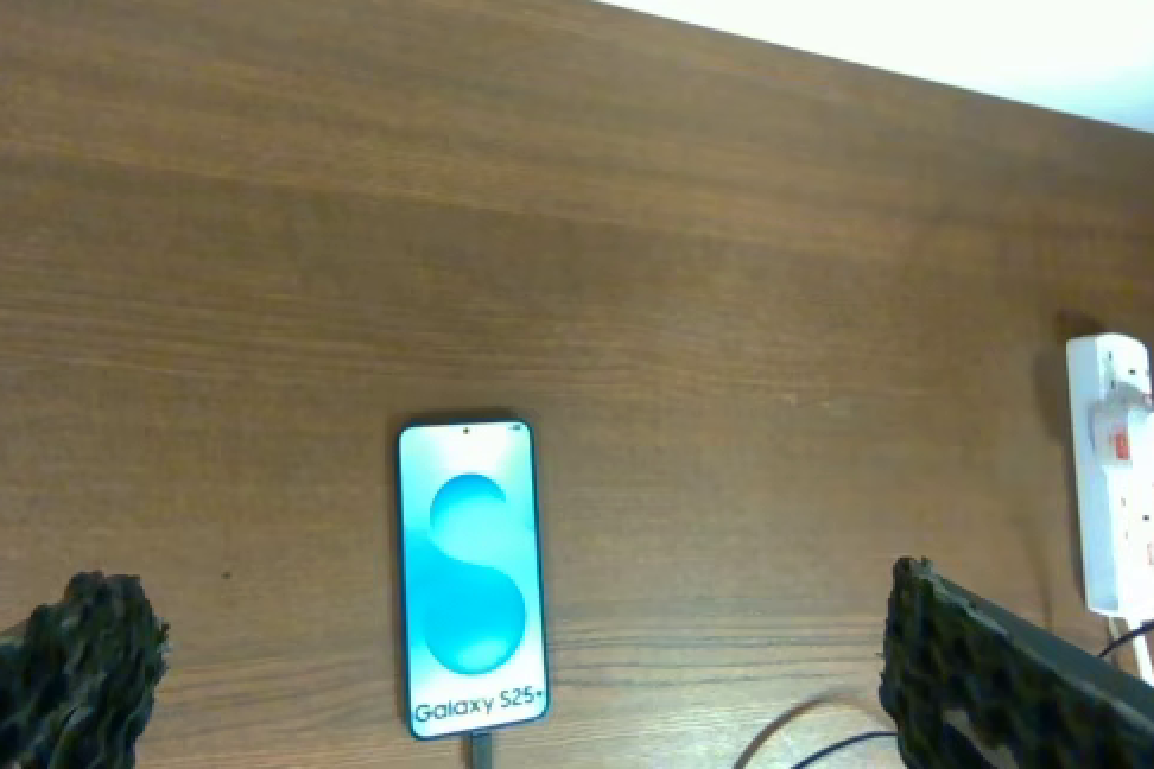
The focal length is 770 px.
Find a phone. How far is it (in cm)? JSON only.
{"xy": [468, 516], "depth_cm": 40.8}
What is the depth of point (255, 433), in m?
0.39
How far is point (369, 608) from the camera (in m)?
0.39
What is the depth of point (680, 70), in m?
0.51
